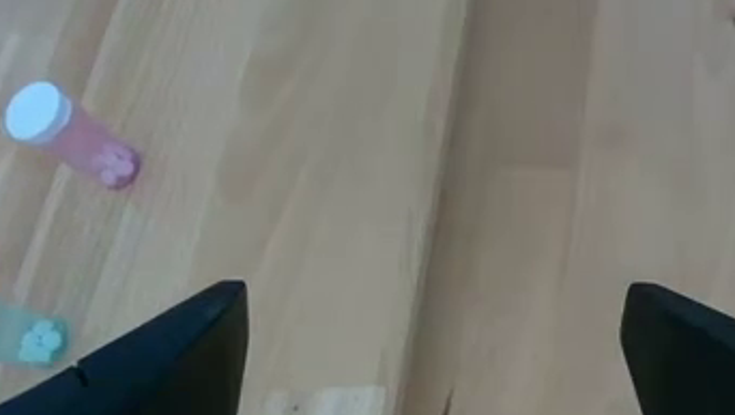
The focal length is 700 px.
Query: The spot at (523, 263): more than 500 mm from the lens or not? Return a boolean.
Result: false
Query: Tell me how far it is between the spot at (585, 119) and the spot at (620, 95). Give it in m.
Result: around 0.020 m
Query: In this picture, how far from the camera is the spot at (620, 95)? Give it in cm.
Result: around 33.2 cm
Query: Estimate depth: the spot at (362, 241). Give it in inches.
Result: around 11.6 in
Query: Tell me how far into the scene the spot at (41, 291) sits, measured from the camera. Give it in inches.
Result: around 13.0 in
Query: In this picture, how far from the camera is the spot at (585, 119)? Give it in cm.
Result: around 33.3 cm
